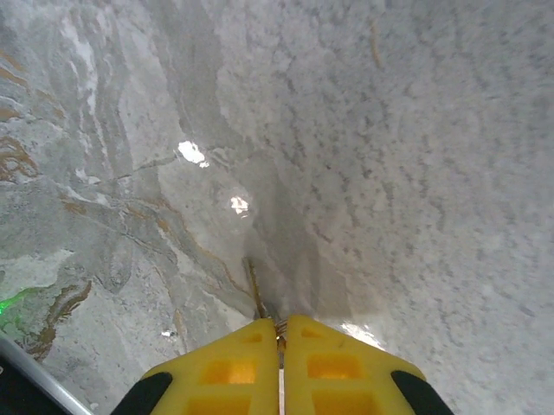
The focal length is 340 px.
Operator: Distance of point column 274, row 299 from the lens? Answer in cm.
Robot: About 10.0 centimetres
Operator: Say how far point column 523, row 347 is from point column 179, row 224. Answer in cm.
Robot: About 10.3 centimetres
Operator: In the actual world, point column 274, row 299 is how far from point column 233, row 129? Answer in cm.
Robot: About 5.0 centimetres
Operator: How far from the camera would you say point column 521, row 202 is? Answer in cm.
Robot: About 8.3 centimetres
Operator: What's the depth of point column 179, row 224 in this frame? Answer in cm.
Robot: About 9.8 centimetres
